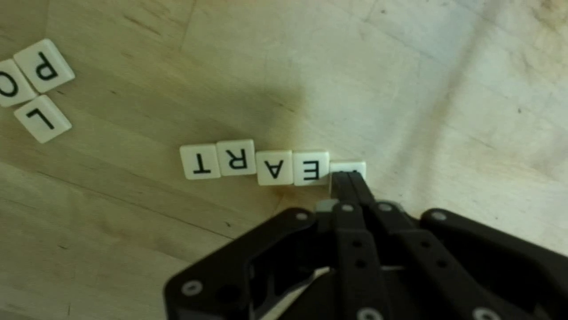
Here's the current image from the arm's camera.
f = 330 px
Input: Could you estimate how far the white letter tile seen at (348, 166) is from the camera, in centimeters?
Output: Approx. 17cm
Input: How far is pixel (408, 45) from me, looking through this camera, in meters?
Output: Approx. 0.15m
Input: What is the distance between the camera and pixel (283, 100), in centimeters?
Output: Approx. 16cm
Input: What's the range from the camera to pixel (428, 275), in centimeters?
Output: Approx. 8cm
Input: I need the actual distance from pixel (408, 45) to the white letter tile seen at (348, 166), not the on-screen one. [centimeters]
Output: Approx. 6cm
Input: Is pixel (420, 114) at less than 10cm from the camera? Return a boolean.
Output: False
